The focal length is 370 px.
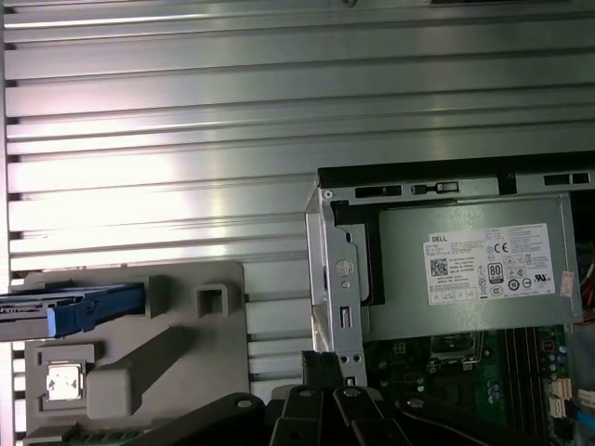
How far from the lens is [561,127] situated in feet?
1.273

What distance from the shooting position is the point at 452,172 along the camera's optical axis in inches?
8.32

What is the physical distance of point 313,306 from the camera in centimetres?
36.0

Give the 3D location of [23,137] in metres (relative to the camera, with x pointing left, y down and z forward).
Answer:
(0.282, -0.093, 0.375)

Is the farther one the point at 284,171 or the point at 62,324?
the point at 284,171

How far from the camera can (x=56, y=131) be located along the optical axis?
0.376 metres

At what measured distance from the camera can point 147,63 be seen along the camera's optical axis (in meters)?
0.381

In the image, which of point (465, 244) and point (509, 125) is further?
point (509, 125)

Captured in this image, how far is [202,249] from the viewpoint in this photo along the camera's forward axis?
373 millimetres

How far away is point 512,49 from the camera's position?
391 mm

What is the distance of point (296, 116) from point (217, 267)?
6.87 inches

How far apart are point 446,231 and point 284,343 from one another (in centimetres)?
21.4

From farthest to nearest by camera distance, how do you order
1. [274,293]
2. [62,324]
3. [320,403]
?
[274,293]
[62,324]
[320,403]

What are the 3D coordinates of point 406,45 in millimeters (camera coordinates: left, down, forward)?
(-116, -195, 388)

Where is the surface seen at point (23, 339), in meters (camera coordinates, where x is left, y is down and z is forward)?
(0.161, 0.066, 0.213)

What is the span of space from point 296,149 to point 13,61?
308 millimetres

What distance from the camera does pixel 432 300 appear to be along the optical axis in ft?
0.714

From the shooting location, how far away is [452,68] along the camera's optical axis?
1.274ft

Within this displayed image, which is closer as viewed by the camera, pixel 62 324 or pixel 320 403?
pixel 320 403

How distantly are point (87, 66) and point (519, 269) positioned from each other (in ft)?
1.422

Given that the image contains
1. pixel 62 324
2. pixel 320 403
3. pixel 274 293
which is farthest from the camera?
pixel 274 293

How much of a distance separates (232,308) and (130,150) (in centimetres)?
19.3

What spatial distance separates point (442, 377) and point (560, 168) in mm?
227
